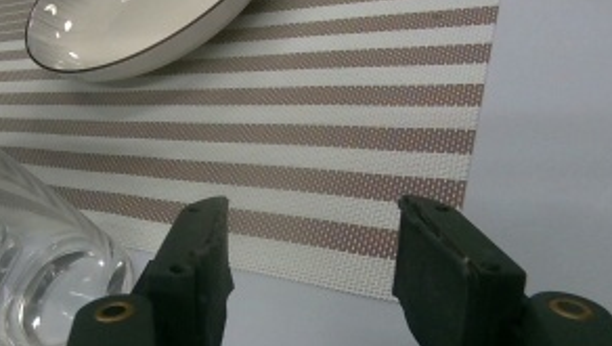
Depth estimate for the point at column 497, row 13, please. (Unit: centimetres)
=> Roughly 20.7 centimetres from the viewpoint.
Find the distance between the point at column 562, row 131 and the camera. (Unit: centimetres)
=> Roughly 16.7 centimetres from the viewpoint.
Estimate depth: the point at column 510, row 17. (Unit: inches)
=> Roughly 8.0 inches from the viewpoint.
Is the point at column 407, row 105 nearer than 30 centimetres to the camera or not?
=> yes
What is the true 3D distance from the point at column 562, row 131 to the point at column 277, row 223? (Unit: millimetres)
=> About 108 millimetres, straight-line.
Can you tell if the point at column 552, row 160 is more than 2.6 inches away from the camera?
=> yes
